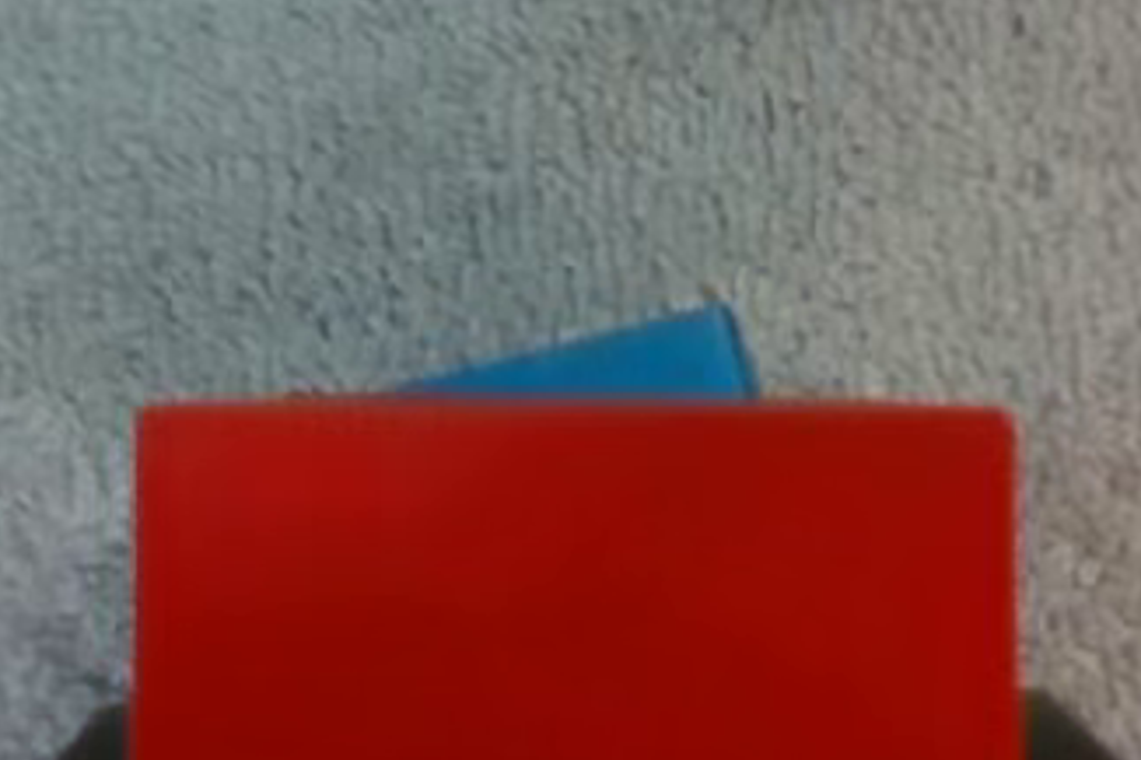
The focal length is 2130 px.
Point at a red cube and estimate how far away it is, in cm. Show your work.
Location: (572, 716)
Edge pixels: (131, 723), (1020, 723)
Span in pixels = 1020 - 131 = 889 px
True span ≈ 3.8 cm
Distance from the camera = focal length · true span / span in pixels = 2130 · 3.8 / 889 = 9.1 cm
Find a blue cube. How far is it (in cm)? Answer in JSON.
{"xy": [617, 369], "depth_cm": 16.9}
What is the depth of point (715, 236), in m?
0.207
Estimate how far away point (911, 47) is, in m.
0.210
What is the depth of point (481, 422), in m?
0.092
